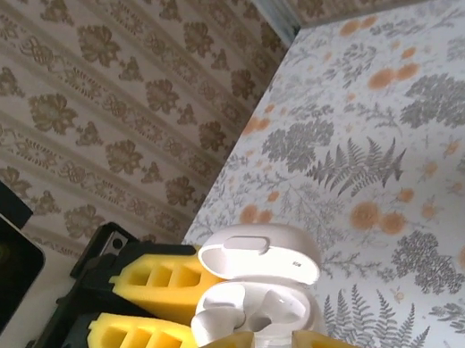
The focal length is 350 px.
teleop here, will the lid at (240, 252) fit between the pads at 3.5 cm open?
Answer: Yep.
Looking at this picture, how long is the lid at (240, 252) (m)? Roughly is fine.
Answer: I'd guess 0.04 m.
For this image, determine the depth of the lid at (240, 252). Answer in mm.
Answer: Somewhere near 114 mm.
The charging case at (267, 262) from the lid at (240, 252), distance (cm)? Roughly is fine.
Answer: Straight line: 1 cm.
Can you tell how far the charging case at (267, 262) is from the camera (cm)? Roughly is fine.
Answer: Somewhere near 11 cm.
